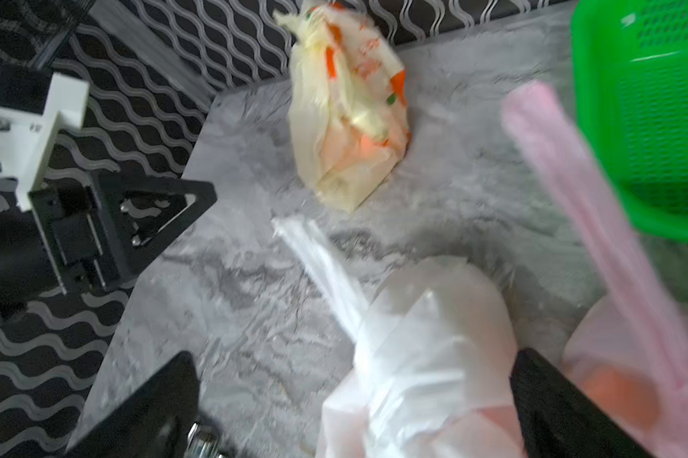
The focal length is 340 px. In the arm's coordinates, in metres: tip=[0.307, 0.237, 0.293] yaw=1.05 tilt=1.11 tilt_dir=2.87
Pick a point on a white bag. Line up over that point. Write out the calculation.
White bag: at (421, 424)
Going straight down, the gripper lands at: (494, 406)
Offset right in the picture ≈ -0.027 m
Offset up in the picture ≈ -0.012 m
Picture right, in the arm's axes = (cos(yaw), sin(yaw)) = (cos(1.05), sin(1.05)) = (0.498, 0.867)
Picture up, in the arm's axes = (-sin(yaw), cos(yaw)) = (-0.867, 0.498)
Move = offset right × picture right + offset up × picture up = -0.027 × (0.498, 0.867) + (-0.012) × (-0.867, 0.498) = (-0.003, -0.029) m
New position = tip + move = (0.307, 0.237) + (-0.003, -0.029) = (0.304, 0.208) m
Length of the move = √((-0.003)² + (-0.029)²) = 0.029 m
Lined up already (within 0.02 m)? 0.029 ≥ 0.02, so no
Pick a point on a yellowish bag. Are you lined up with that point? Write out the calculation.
Yellowish bag: at (348, 108)
Going straight down, the gripper lands at: (494, 406)
Offset right in the picture ≈ -0.092 m
Offset up in the picture ≈ 0.276 m
Picture right, in the arm's axes = (cos(yaw), sin(yaw)) = (cos(1.05), sin(1.05)) = (0.498, 0.867)
Picture up, in the arm's axes = (-sin(yaw), cos(yaw)) = (-0.867, 0.498)
Move = offset right × picture right + offset up × picture up = -0.092 × (0.498, 0.867) + 0.276 × (-0.867, 0.498) = (-0.285, 0.058) m
New position = tip + move = (0.307, 0.237) + (-0.285, 0.058) = (0.022, 0.295) m
Length of the move = √((-0.285)² + 0.058²) = 0.291 m
Lined up (within 0.02 m)? 0.291 ≥ 0.02, so no
